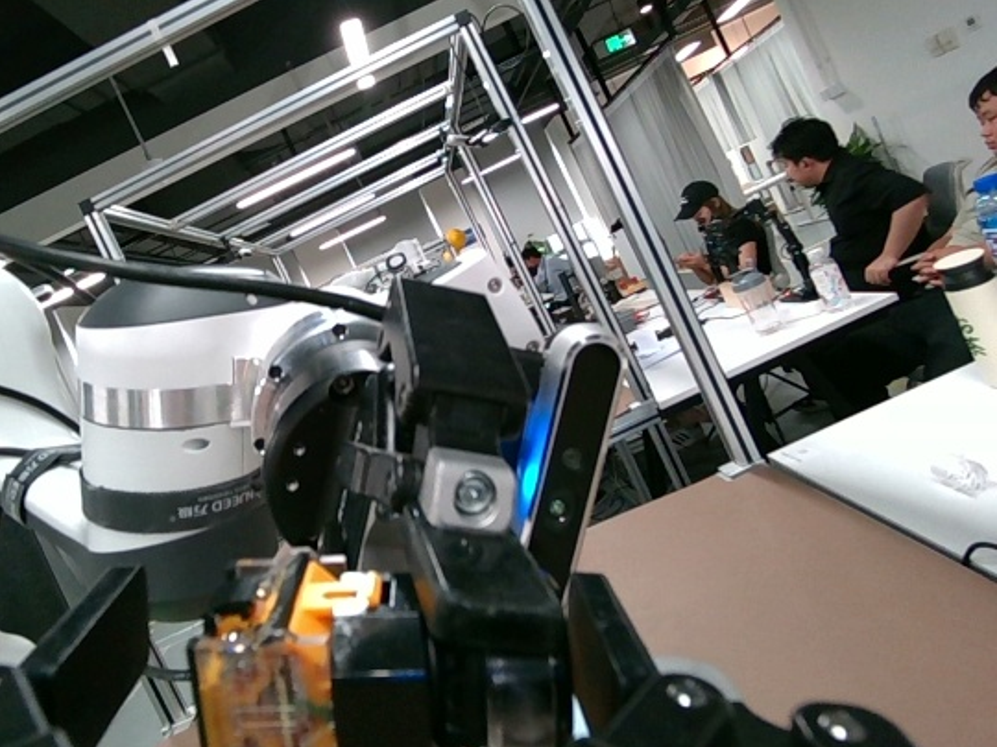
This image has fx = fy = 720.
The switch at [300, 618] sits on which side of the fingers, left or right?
For the switch at [300, 618], it's left.
